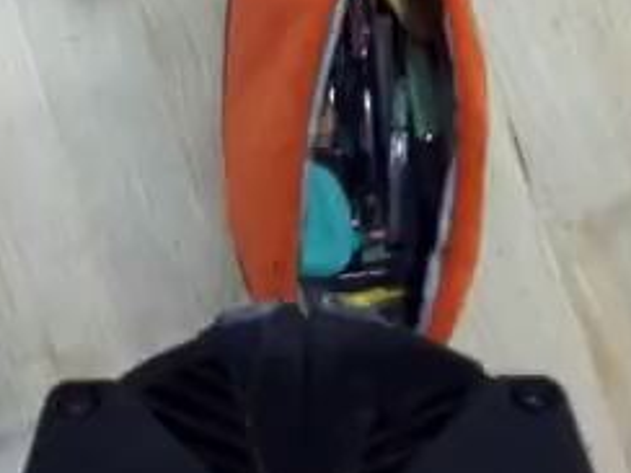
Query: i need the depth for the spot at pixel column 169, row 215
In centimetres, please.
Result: 38.5 centimetres
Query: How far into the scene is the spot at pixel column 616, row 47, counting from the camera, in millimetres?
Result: 415 millimetres
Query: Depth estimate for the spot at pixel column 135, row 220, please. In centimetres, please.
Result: 38.3 centimetres
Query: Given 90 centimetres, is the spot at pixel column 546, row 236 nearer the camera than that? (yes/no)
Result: yes
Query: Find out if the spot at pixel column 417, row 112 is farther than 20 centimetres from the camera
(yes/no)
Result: yes
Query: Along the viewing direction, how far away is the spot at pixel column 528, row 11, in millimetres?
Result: 412 millimetres
